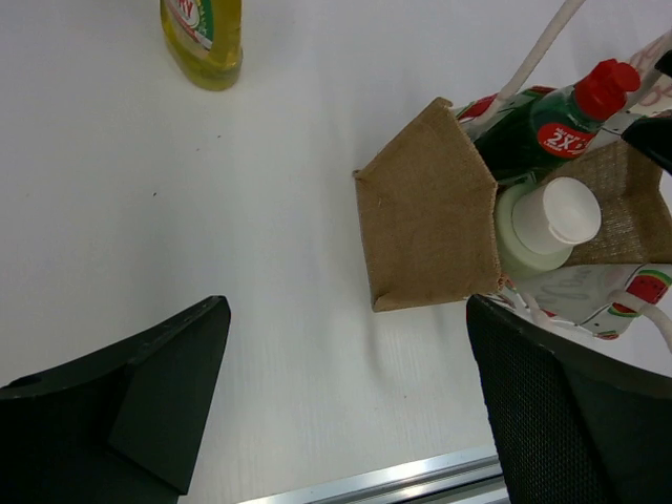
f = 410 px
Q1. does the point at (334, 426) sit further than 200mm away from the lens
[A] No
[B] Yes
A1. B

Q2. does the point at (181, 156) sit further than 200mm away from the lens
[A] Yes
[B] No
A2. A

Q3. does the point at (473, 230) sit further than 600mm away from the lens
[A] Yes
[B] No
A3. B

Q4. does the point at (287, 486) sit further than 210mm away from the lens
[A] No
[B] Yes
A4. B

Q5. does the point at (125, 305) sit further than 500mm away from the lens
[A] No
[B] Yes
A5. A

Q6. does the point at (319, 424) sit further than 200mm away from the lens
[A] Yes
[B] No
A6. A

